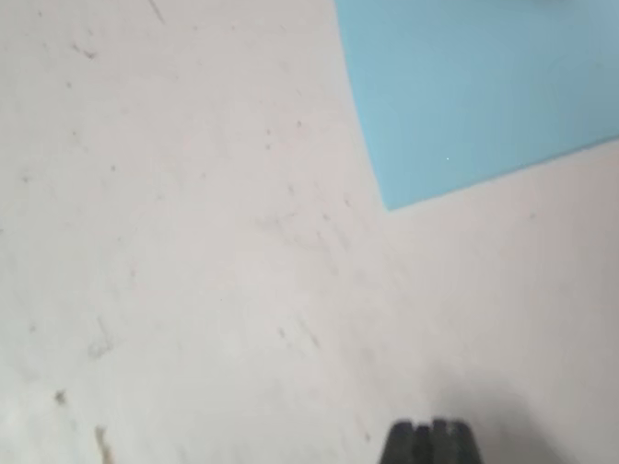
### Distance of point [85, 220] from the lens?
13.8 centimetres.

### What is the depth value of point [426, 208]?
12.9 centimetres.

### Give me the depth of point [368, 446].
11.8 centimetres.

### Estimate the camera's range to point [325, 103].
13.9 centimetres.

